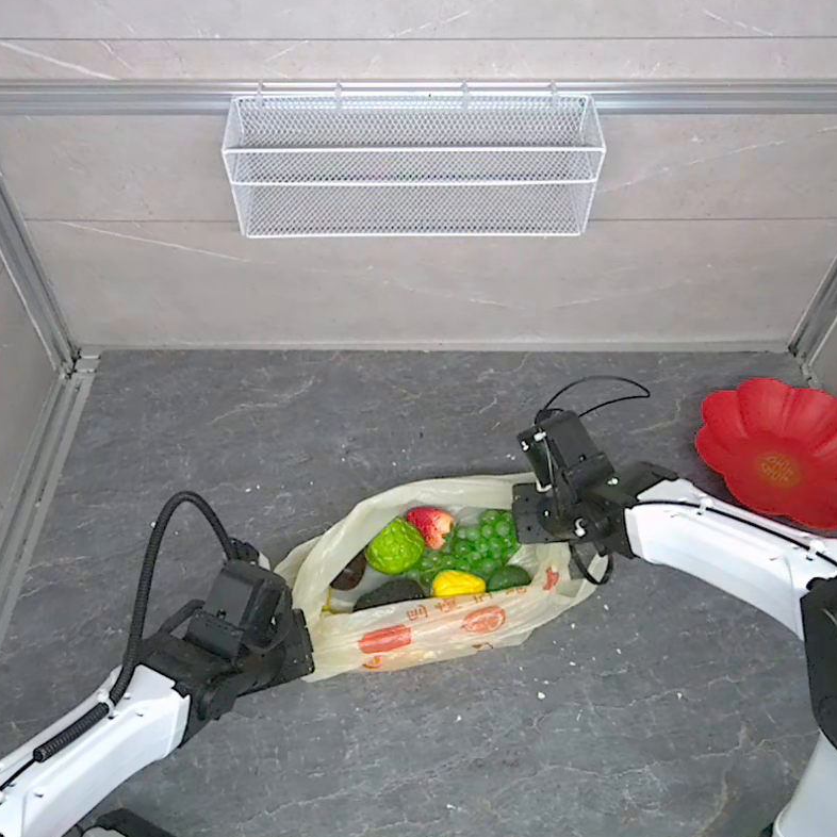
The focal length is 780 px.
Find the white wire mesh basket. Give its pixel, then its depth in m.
(299, 175), 0.902 m
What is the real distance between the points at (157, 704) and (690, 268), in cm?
94.6
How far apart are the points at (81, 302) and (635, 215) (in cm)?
83.6
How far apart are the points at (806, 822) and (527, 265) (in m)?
0.78
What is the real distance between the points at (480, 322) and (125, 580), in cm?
64.3
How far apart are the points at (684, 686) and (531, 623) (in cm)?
19.1
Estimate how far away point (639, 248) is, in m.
1.12
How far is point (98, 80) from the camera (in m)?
0.93
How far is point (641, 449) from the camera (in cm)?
110.6
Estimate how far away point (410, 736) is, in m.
0.86
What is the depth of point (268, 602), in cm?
69.7
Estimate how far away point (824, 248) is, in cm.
112.5
